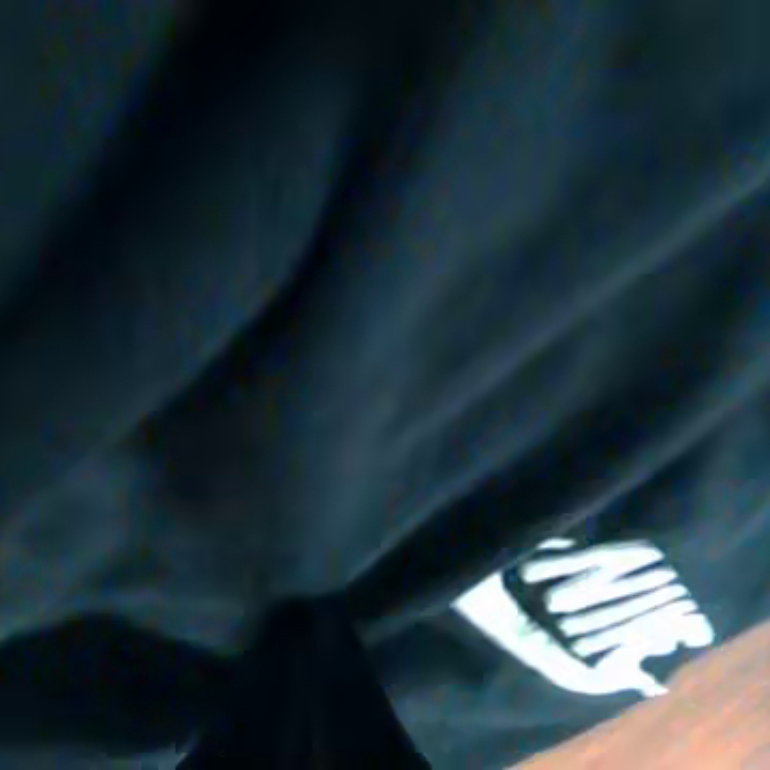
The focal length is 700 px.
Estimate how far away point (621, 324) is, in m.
0.11
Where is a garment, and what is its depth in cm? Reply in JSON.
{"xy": [424, 311], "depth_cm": 9.0}
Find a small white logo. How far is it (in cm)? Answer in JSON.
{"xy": [619, 602], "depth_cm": 13.7}
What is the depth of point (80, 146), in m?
0.07
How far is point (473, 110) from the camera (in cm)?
7.8
